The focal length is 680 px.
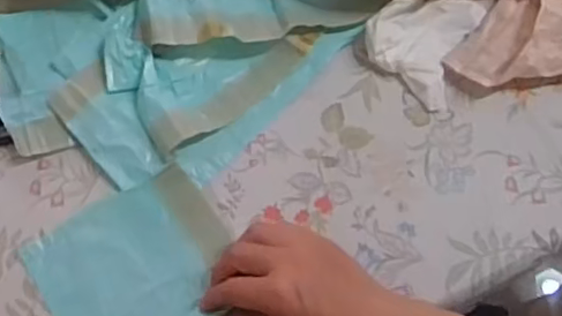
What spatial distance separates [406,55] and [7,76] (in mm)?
337

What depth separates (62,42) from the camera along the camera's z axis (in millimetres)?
596

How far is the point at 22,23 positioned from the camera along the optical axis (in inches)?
23.60

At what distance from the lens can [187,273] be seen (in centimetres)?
52.3

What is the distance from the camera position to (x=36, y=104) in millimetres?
567

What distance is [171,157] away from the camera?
0.537 meters

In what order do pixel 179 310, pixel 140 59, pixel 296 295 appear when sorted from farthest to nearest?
pixel 140 59 > pixel 179 310 > pixel 296 295

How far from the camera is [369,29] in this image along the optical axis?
57.0cm

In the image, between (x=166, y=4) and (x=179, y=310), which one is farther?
(x=166, y=4)

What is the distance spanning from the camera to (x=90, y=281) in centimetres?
52.1

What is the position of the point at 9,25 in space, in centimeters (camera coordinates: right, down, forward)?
(-23.9, -11.6, 59.3)

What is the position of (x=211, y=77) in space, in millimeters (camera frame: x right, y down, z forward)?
(-59, -69, 581)

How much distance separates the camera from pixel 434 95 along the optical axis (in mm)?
570

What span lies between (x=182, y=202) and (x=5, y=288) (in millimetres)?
153

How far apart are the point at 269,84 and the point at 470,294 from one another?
234 millimetres

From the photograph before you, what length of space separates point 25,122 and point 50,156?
0.034m

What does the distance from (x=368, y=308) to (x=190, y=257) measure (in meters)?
0.153

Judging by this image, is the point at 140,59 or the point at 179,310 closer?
the point at 179,310

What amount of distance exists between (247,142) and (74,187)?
147 millimetres

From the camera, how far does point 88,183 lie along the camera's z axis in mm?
556

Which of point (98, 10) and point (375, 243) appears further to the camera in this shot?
point (98, 10)

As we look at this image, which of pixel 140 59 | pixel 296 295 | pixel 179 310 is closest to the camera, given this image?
pixel 296 295

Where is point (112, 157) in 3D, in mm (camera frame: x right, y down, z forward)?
(-137, -1, 552)
